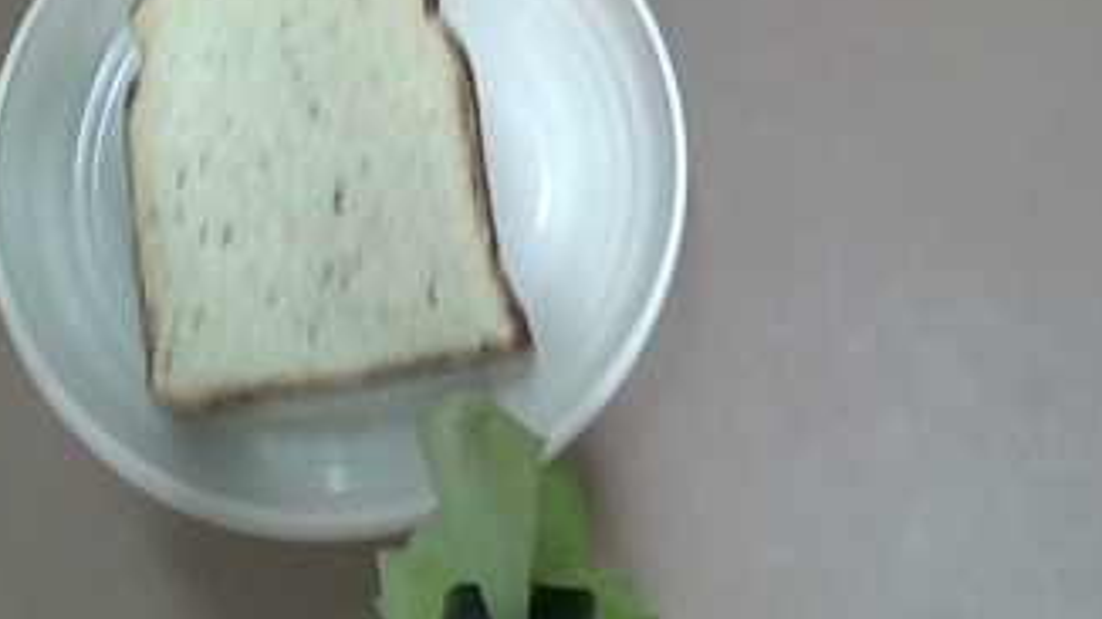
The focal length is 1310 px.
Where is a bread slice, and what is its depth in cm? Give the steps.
Location: (316, 241)
Edges: (134, 191), (475, 121)
Size in the image = √((475 − 134)² + (191 − 121)²) = 348 px
Real size ≈ 10.0 cm
Distance from the camera = focal length × real size ÷ size in the image = 1310 × 10.0 ÷ 348 = 37.6 cm
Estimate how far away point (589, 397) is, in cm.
35.9
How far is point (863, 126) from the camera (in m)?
0.385
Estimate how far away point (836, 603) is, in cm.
37.1
